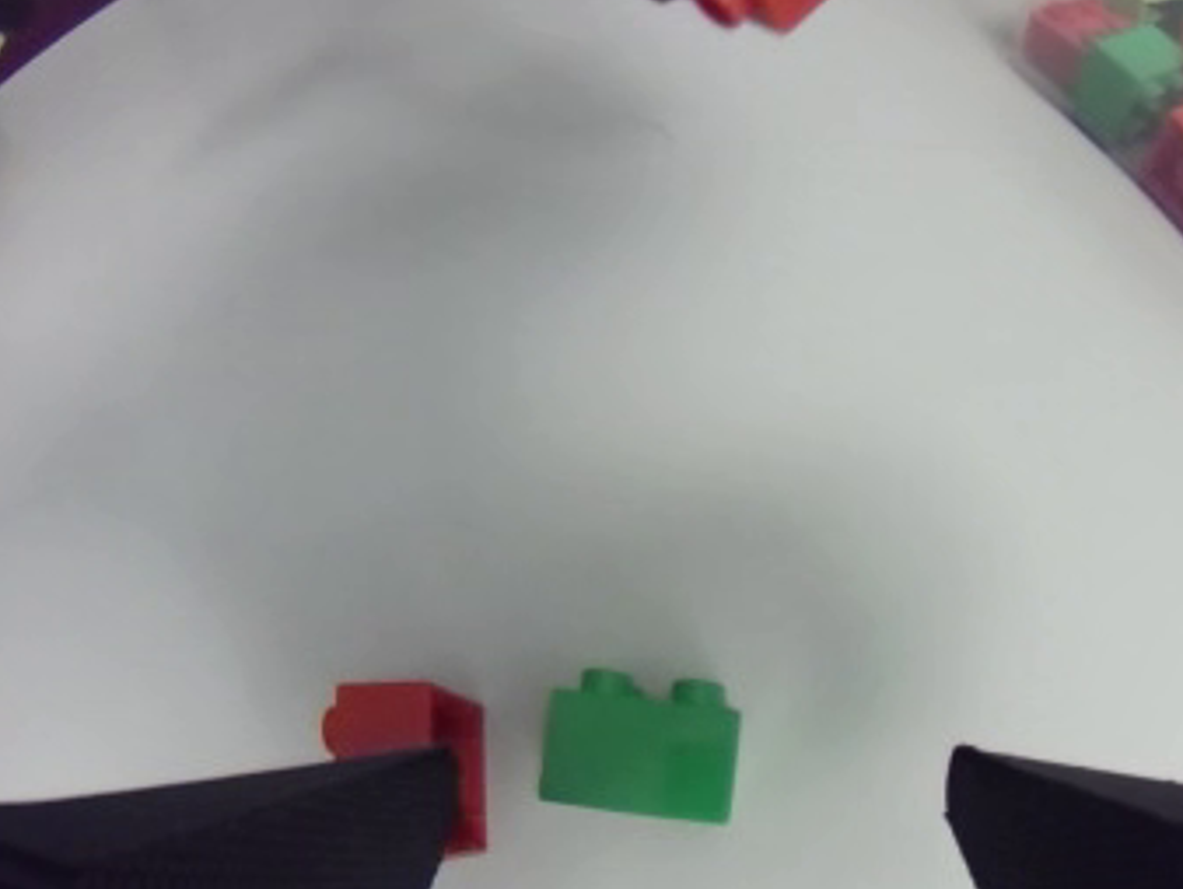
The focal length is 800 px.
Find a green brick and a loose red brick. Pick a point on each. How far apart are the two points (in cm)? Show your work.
Green brick: at (642, 743), depth ≈ 12.6 cm
Loose red brick: at (404, 722), depth ≈ 12.8 cm
Offset across the image ≈ 4.2 cm
Depth offset = 12.8 - 12.6 = 0.2 cm
Distance = √(offset across the image² + depth offset²) = √(4.2² + 0.2²) = 4.2 cm
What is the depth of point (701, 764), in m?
0.125
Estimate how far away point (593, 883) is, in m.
0.149
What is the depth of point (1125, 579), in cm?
16.4
